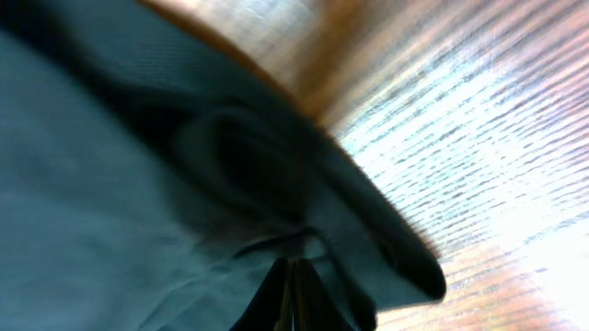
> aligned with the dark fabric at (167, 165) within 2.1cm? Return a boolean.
false
